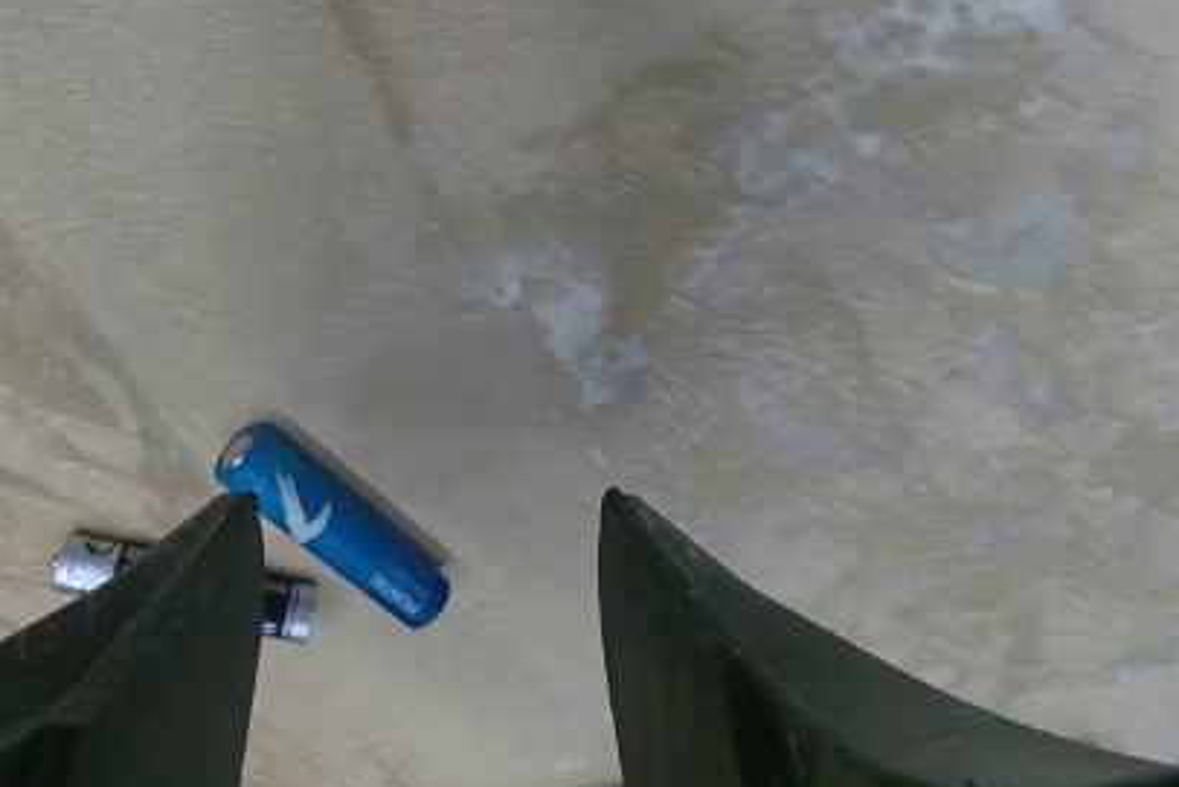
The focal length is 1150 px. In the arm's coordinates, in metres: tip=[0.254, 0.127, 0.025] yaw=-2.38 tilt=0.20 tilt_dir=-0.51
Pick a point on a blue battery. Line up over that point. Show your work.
Blue battery: pixel (262, 466)
Where the gripper would land: (436, 415)
Gap right in the image ≈ -0.025 m
Gap up in the image ≈ -0.006 m
Image right, in the arm's axes = (cos(yaw), sin(yaw)) = (cos(-2.38), sin(-2.38)) = (-0.724, -0.690)
Image up, in the arm's axes = (-sin(yaw), cos(yaw)) = (0.690, -0.724)
Move = gap right * image right + gap up * image up = -0.025 * (-0.724, -0.690) + (-0.006) * (0.690, -0.724) = (0.014, 0.022) m
New position = tip + move = (0.254, 0.127) + (0.014, 0.022) = (0.268, 0.149) m
Distance to move = sqrt(0.014^2 + 0.022^2) = 0.026 m
Lined up before the move (within 0.02 m)? 0.026 >= 0.02, so no
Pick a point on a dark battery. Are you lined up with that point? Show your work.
Dark battery: pixel (82, 553)
Where the gripper would land: (436, 415)
Gap right in the image ≈ -0.058 m
Gap up in the image ≈ -0.032 m
Image right, in the arm's axes = (cos(yaw), sin(yaw)) = (cos(-2.38), sin(-2.38)) = (-0.724, -0.690)
Image up, in the arm's axes = (-sin(yaw), cos(yaw)) = (0.690, -0.724)
Move = gap right * image right + gap up * image up = -0.058 * (-0.724, -0.690) + (-0.032) * (0.690, -0.724) = (0.020, 0.063) m
New position = tip + move = (0.254, 0.127) + (0.020, 0.063) = (0.274, 0.190) m
Distance to move = sqrt(0.020^2 + 0.063^2) = 0.066 m
Lined up (within 0.02 m)? 0.066 >= 0.02, so no
